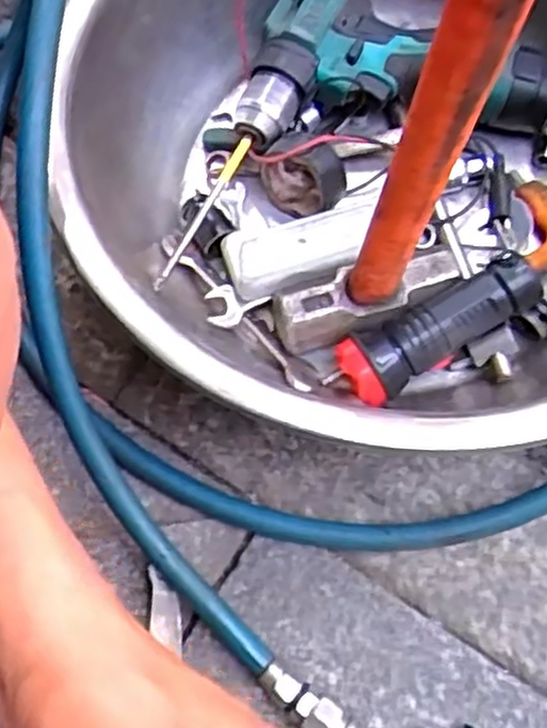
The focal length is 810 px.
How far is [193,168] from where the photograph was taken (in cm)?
58.5

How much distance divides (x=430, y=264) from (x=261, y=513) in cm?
18.8

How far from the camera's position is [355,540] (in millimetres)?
482

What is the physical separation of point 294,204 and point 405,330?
13.3 cm

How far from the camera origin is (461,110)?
329 mm

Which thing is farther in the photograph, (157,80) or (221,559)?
(157,80)

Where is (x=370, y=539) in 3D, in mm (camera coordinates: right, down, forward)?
(57, 103, 482)

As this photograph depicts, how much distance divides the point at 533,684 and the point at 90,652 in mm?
326

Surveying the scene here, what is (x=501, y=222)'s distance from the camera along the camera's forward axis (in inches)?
21.51

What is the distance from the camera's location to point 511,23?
0.946 ft

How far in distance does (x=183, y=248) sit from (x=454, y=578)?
0.266m

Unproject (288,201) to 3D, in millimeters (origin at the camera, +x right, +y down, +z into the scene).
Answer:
(10, -115, 567)

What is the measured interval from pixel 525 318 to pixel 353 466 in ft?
0.468

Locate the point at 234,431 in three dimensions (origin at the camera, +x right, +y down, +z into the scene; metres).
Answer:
(-0.026, 0.043, 0.518)

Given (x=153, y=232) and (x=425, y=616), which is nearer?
(x=425, y=616)

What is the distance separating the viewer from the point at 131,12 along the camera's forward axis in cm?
50.3

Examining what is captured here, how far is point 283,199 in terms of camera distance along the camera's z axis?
1.860 feet

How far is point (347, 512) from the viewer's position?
0.504 m

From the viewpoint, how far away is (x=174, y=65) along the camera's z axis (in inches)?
21.99

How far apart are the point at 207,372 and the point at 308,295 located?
0.434 feet

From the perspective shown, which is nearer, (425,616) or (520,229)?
(425,616)
